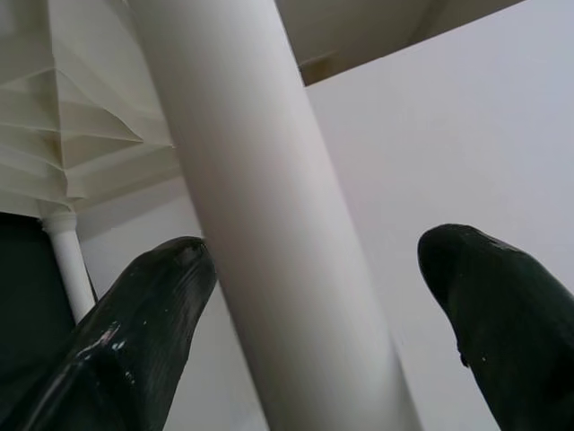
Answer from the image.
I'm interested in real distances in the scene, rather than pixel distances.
dist pixel 478,236 to pixel 223,144?
Approximately 61 mm.
Please report the distance between the lens and pixel 308,294.
Approximately 66 mm.
Camera-to-pixel 335,270 range?
Approximately 67 mm.
So is pixel 308,347 further from the camera than 100 mm, would you say?
No.
